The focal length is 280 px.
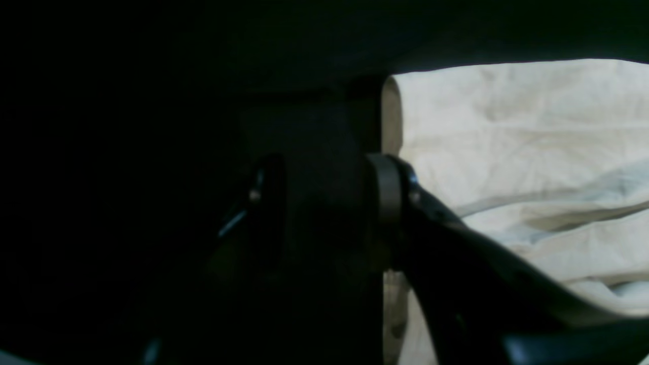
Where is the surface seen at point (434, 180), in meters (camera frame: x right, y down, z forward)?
(0.064, -0.003, 0.169)

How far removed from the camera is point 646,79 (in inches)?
6.43

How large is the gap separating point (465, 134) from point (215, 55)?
173mm

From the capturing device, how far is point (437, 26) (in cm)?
17.4

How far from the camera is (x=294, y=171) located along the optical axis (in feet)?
0.62

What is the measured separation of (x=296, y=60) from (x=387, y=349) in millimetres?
206

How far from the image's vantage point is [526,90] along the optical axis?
0.16m

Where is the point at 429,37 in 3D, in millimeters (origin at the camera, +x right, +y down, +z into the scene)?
(63, -94, 175)

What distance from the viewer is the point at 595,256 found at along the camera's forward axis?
165 mm

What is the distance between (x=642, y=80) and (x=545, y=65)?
6.2cm

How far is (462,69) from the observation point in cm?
15.8

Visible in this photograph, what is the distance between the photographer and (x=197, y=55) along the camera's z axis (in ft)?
0.63

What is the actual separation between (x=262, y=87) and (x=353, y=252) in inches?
5.04

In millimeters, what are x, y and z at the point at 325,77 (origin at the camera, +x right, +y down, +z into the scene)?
(-3, -71, 183)

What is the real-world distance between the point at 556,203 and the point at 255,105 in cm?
20.2

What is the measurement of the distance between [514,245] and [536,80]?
10.0cm

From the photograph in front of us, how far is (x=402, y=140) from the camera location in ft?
0.51

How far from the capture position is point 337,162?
18.5 cm
